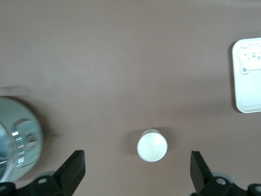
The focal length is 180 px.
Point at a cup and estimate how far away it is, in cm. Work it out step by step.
Pixel: (152, 144)
Edges: (140, 157), (162, 135)
Apparent size = sqrt((162 - 140)^2 + (157 - 135)^2) = 31 px
Actual size ≈ 8.1 cm
Distance = focal length * actual size / apparent size = 180 * 8.1 / 31 = 47.0 cm
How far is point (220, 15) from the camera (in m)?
0.533
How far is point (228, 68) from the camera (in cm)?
54.5
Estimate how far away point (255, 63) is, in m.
0.543
